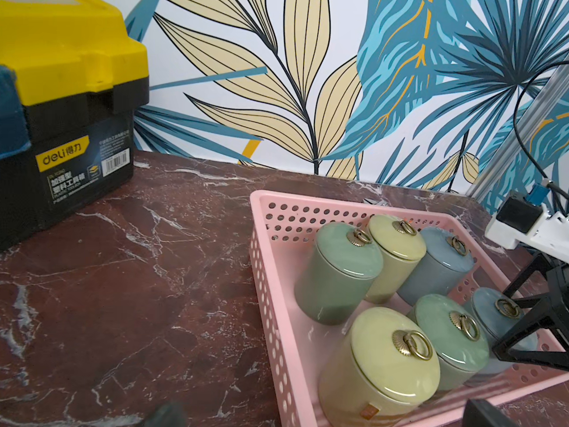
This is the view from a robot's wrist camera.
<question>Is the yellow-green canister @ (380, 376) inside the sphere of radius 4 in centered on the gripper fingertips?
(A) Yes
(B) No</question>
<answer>(B) No</answer>
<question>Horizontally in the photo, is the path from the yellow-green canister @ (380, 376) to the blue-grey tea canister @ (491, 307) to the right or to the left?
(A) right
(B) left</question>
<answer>(A) right</answer>
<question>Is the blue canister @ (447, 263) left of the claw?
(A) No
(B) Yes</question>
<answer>(A) No</answer>
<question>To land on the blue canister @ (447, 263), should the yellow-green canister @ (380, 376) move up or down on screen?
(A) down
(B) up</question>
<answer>(B) up</answer>
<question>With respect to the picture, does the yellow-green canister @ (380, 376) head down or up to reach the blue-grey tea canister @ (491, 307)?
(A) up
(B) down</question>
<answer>(A) up</answer>
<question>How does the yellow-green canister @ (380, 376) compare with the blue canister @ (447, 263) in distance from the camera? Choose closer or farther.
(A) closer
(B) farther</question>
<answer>(A) closer</answer>
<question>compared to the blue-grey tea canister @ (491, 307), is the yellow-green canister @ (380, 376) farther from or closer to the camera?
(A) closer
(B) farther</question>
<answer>(A) closer</answer>
